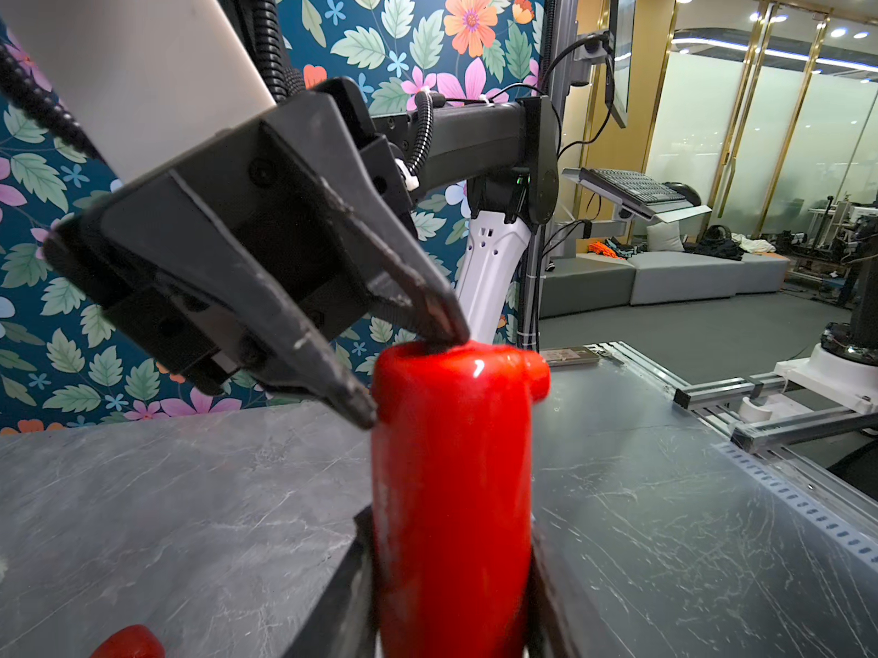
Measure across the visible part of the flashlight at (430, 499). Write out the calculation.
Physical size ≈ 3.1 cm
Edges: (374, 498), (531, 501)
Apparent size = sqrt((531 - 374)^2 + (501 - 498)^2) = 157 px
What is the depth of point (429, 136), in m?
0.282
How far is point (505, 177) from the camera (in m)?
0.396
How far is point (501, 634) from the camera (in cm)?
7.0
